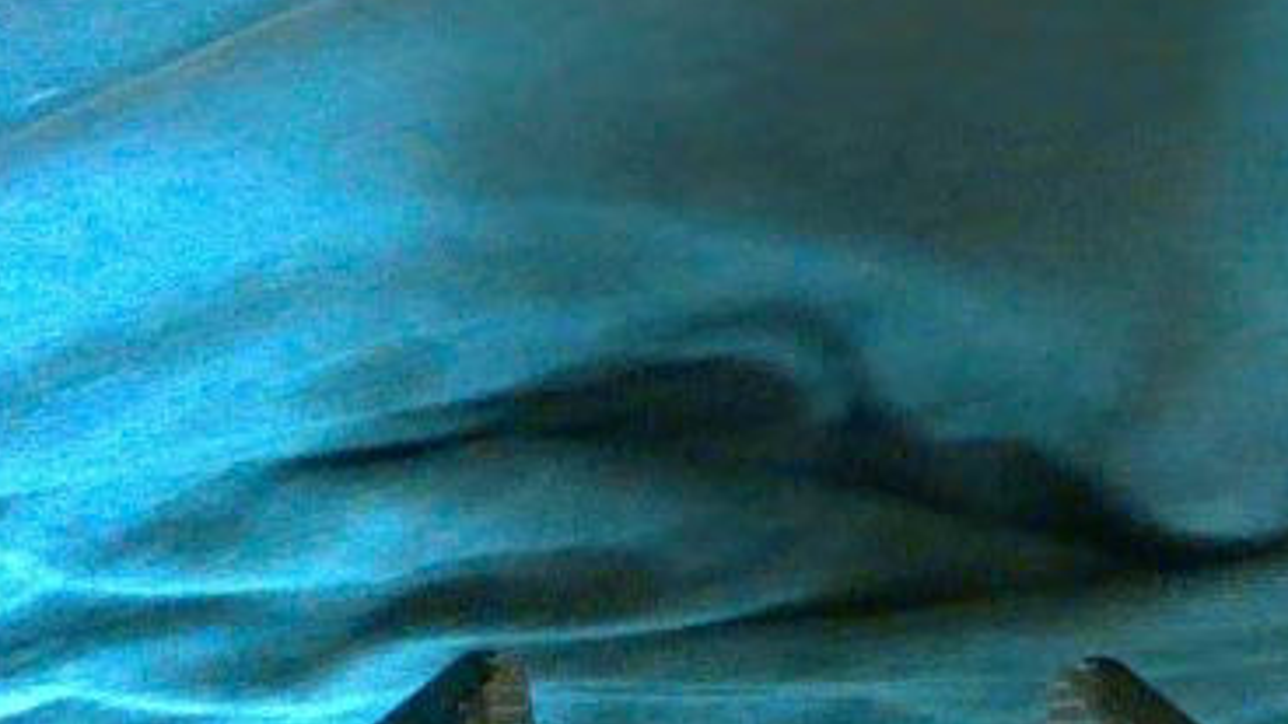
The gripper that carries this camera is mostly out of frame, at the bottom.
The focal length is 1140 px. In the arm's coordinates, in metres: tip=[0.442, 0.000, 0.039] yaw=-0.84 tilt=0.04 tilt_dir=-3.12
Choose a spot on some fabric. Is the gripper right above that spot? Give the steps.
Fabric: pixel (799, 299)
Where the gripper would land: (796, 425)
Error right in the picture ≈ 0.000 m
Error up in the picture ≈ 0.018 m
Picture right, in the arm's axes = (cos(yaw), sin(yaw)) = (cos(-0.84), sin(-0.84)) = (0.667, -0.745)
Picture up, in the arm's axes = (-sin(yaw), cos(yaw)) = (0.745, 0.667)
Move = error right × picture right + error up × picture up = 0.000 × (0.667, -0.745) + 0.018 × (0.745, 0.667) = (0.013, 0.012) m
Goal = tip + move = (0.442, 0.000) + (0.013, 0.012) = (0.455, 0.012) m
Distance to move = √(0.013² + 0.012²) = 0.018 m
Lined up (within 0.02 m)? 0.018 < 0.02, so yes
